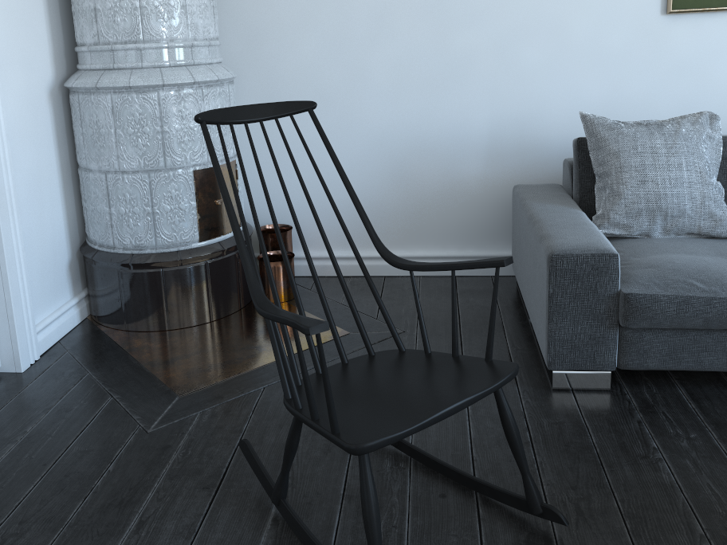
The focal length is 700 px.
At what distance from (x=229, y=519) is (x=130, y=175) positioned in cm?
149

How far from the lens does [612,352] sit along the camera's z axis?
91.9 inches

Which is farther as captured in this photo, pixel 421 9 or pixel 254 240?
pixel 254 240

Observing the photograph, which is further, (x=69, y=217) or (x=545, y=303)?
(x=69, y=217)

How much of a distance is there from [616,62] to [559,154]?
481 mm

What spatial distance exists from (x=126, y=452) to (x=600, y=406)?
4.80 ft

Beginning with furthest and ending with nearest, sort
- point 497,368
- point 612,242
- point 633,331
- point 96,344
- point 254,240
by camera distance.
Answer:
point 254,240, point 96,344, point 612,242, point 633,331, point 497,368

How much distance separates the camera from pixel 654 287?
226 cm

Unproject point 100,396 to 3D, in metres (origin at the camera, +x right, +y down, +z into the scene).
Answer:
(-0.91, 0.42, 2.48)

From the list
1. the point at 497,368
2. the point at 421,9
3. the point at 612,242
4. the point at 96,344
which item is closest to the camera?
the point at 497,368

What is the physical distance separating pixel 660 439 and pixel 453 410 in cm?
89

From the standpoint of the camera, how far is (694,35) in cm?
304

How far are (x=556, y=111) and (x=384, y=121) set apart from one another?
0.80 metres

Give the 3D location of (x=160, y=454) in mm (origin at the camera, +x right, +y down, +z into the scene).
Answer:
(-597, 529, 2139)

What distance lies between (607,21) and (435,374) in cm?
209

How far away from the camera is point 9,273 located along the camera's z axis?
100 inches

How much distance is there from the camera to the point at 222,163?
2965 mm

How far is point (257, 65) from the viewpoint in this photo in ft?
10.7

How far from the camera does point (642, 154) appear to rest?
8.60 feet

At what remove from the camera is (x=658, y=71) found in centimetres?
310

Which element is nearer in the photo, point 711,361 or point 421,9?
point 711,361

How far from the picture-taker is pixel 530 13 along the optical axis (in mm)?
3068

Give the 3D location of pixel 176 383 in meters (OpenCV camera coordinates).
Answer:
(-0.66, 0.39, 2.54)
